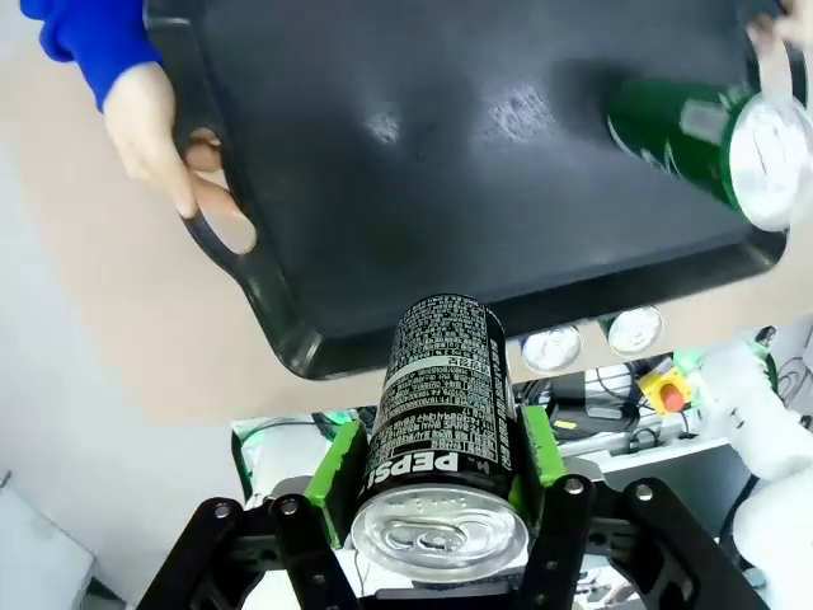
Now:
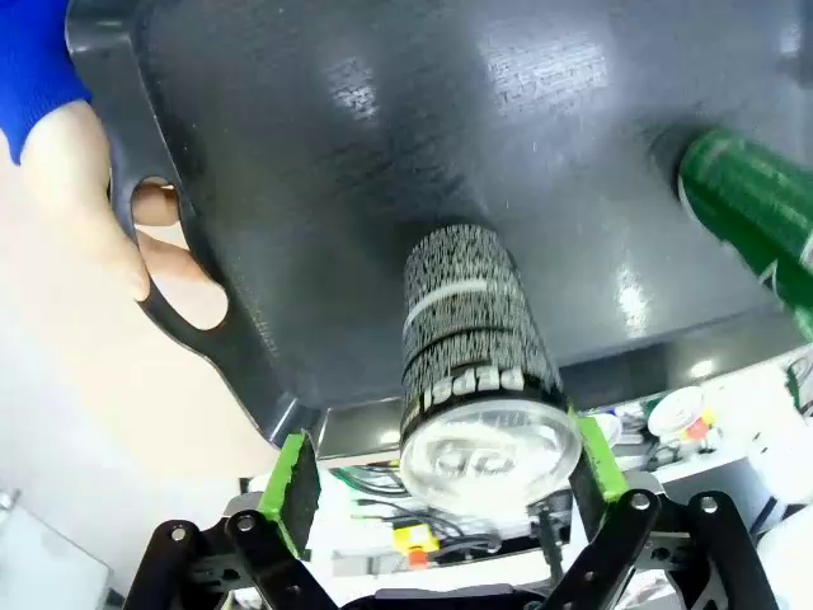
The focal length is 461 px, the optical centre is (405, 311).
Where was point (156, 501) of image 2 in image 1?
[145, 486]
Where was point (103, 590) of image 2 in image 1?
[85, 578]
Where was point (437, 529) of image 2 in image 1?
hidden
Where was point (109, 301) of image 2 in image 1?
[132, 234]
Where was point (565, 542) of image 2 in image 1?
hidden
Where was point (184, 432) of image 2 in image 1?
[185, 370]
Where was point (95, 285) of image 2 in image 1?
[121, 218]
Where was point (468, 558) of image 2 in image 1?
hidden
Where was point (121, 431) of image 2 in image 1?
[124, 370]
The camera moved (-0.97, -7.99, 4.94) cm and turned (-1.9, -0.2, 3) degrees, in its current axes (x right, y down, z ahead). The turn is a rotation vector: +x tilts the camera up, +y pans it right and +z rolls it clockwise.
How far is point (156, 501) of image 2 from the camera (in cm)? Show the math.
Same point in image 1: (145, 486)
Lens distortion: too large to triangulate
Estimated depth ≈ 223.3 cm
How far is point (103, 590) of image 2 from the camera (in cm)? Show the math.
Same point in image 1: (85, 578)
Lens distortion: too large to triangulate
Estimated depth ≈ 328.0 cm
